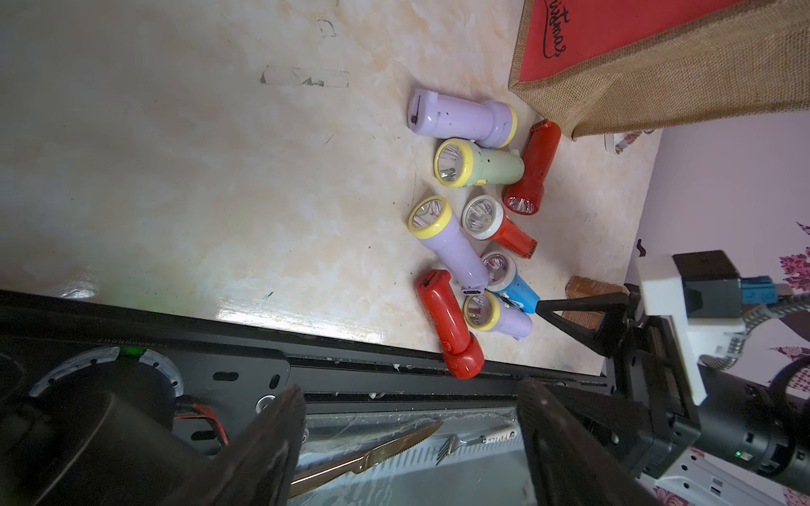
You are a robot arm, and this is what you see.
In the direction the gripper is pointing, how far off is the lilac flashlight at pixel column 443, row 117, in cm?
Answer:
Still 21.8 cm.
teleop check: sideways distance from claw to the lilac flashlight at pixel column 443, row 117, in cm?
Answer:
3.2 cm right, roughly.
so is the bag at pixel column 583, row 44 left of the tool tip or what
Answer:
No.
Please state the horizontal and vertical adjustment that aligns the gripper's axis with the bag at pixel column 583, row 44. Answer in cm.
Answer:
The gripper should go 18.8 cm right and 13.0 cm up.
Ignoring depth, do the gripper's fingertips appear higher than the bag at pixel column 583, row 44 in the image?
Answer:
No.
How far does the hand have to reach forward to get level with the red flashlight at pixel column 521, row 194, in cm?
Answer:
27.8 cm along the approach axis.
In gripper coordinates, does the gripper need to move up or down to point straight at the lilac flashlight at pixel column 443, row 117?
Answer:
You'd move up.
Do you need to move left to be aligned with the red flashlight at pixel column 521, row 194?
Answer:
No.
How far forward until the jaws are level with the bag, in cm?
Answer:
29.7 cm forward.
